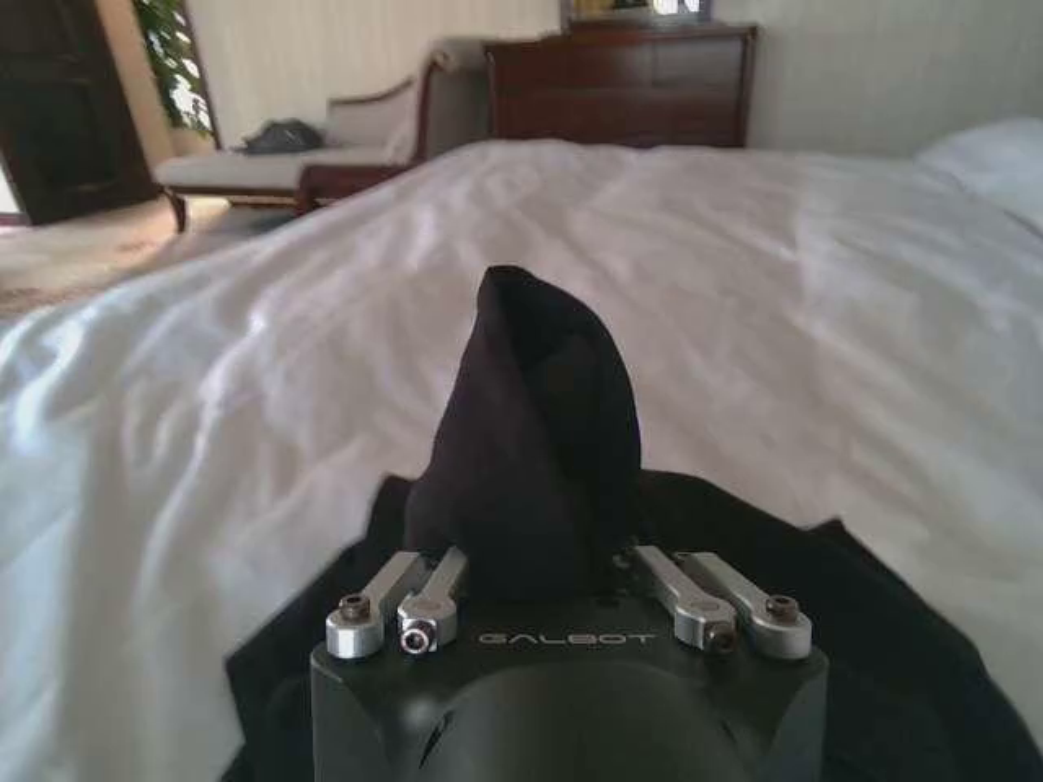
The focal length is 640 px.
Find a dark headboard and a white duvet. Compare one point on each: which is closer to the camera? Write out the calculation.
Dark headboard: pixel (636, 85), depth ≈ 269.4 cm
White duvet: pixel (823, 321), depth ≈ 52.2 cm
Depths: 52.2 < 269.4
Closer: white duvet
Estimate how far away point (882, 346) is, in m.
0.477
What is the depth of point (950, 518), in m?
0.323
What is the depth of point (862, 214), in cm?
76.2
